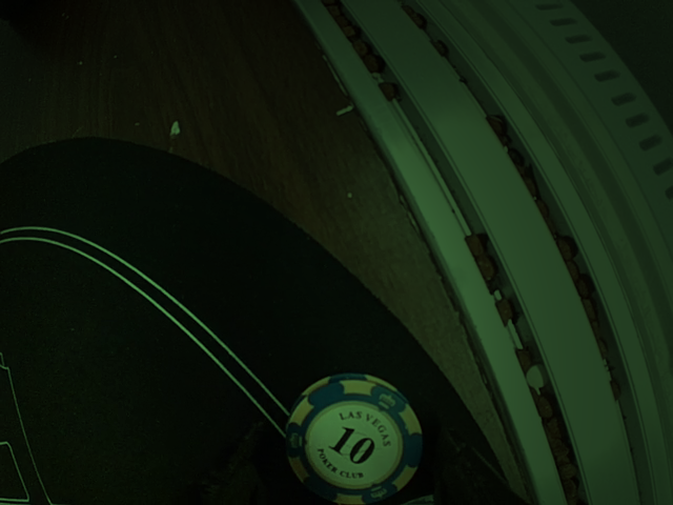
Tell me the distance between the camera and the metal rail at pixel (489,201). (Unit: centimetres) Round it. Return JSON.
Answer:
{"estimate_cm": 11}
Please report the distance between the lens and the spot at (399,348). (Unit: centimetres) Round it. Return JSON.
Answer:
{"estimate_cm": 10}
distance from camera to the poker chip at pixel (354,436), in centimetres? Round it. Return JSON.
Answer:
{"estimate_cm": 9}
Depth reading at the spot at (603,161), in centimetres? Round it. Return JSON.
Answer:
{"estimate_cm": 11}
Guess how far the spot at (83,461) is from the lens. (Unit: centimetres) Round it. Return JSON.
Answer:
{"estimate_cm": 10}
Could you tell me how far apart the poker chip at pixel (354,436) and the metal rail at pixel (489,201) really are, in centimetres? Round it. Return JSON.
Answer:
{"estimate_cm": 8}
